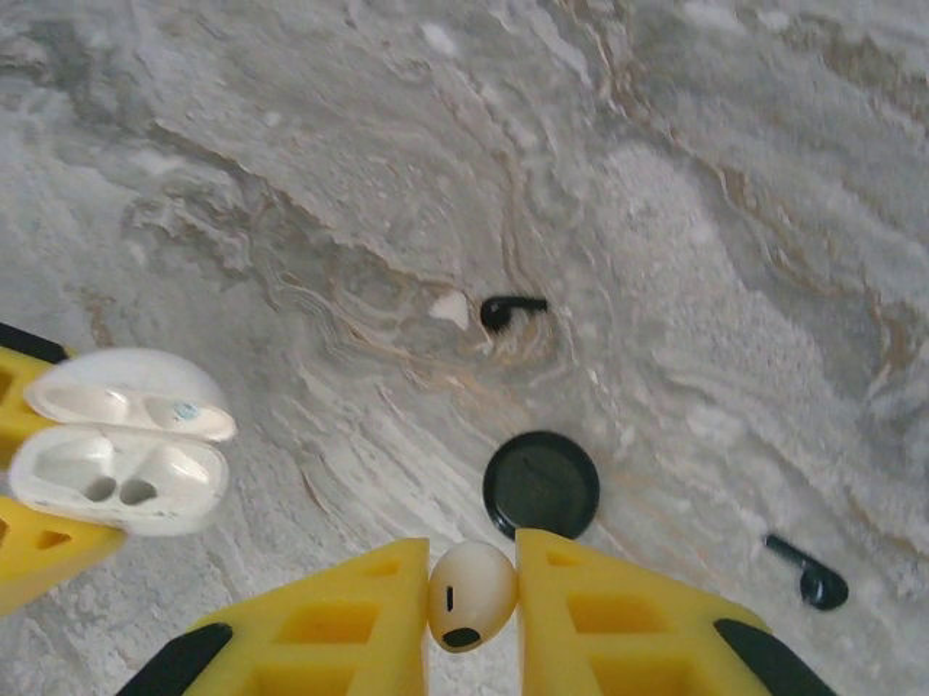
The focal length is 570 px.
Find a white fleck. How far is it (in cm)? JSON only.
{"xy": [450, 308], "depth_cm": 28.8}
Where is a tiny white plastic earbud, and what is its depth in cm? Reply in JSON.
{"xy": [472, 580], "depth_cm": 8.2}
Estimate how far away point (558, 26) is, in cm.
33.0
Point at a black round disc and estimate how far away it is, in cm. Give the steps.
Position in the image: (540, 479)
Edge pixels: (484, 485), (598, 485)
Size in pixels = 598 - 484 = 114 px
Real size: about 4.8 cm
Depth = focal length * real size / size in pixels = 570 * 4.8 / 114 = 24.0 cm
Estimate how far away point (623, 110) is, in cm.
30.4
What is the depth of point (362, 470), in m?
0.271
